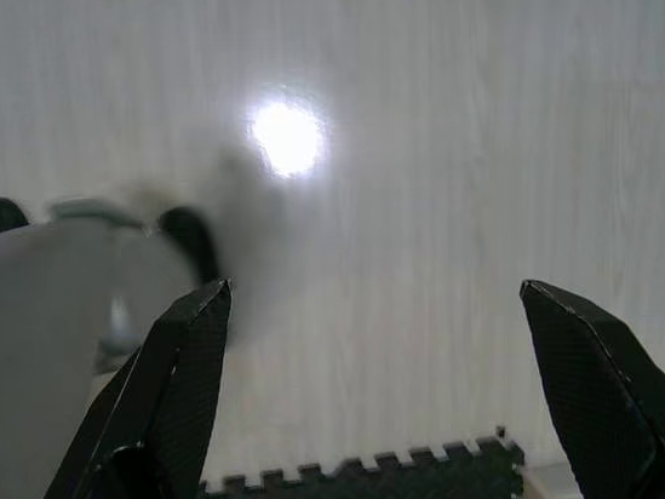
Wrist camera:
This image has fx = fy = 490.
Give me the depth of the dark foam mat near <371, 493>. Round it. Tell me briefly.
The depth is 72 centimetres.
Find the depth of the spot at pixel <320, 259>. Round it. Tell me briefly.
Around 64 centimetres.
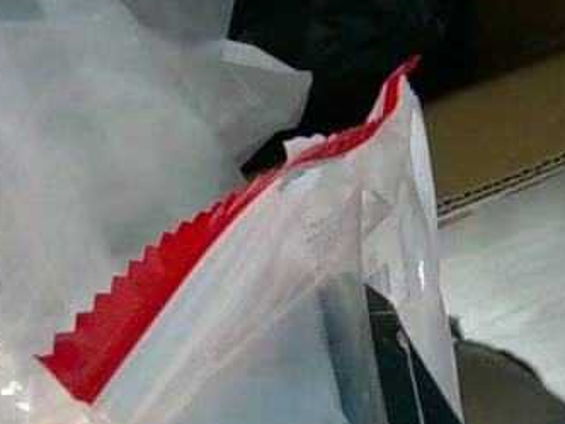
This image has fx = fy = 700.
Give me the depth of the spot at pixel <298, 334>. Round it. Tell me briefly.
The depth is 8 centimetres.
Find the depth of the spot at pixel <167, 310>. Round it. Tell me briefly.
Around 6 centimetres.
